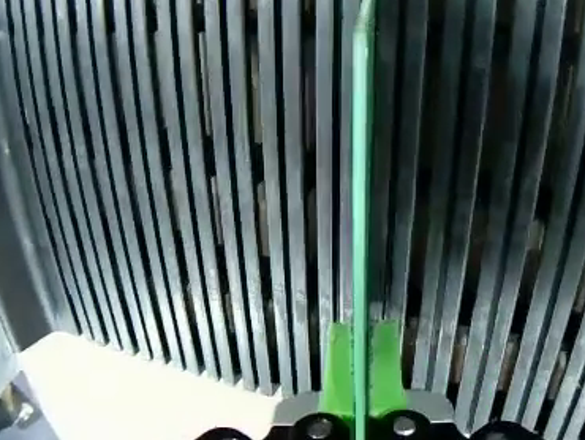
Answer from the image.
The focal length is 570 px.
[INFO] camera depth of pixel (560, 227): 5 in
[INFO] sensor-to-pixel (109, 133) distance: 7 in
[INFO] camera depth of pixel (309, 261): 7 in
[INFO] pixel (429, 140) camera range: 6 in
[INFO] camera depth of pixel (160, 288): 8 in
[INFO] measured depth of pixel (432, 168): 6 in
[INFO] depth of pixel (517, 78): 5 in
